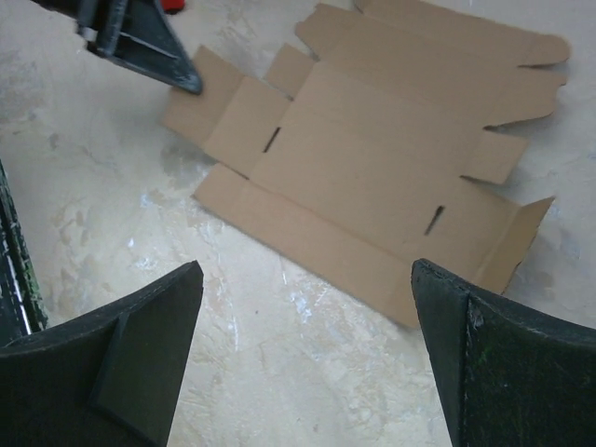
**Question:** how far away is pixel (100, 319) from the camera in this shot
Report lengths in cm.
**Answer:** 8.9 cm.

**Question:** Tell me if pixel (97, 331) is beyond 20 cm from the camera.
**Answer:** No.

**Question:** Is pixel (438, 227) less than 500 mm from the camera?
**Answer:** Yes.

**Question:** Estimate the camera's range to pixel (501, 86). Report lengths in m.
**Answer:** 0.350 m.

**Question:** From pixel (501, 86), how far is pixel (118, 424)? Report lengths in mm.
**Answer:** 398 mm.

